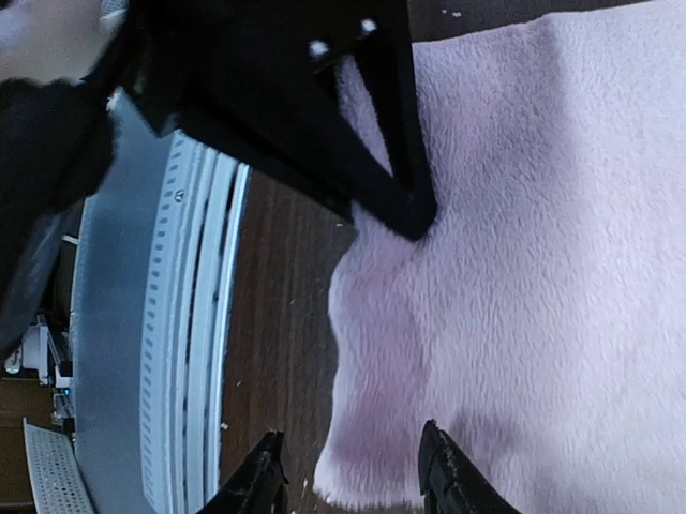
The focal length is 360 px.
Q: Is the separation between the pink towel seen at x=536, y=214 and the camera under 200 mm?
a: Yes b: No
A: a
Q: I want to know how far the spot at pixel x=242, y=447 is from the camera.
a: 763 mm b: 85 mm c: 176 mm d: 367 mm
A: c
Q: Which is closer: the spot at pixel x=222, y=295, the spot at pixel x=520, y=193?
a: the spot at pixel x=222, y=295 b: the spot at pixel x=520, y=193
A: b
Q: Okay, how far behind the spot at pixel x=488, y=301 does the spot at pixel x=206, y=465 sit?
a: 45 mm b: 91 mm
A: b
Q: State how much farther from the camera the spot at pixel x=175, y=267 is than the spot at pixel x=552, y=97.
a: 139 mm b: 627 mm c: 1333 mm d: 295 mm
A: a
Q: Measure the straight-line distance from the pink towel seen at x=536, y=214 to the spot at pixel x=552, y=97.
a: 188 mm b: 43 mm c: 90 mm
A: b
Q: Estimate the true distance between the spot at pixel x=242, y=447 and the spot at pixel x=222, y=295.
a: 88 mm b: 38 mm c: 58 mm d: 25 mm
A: a
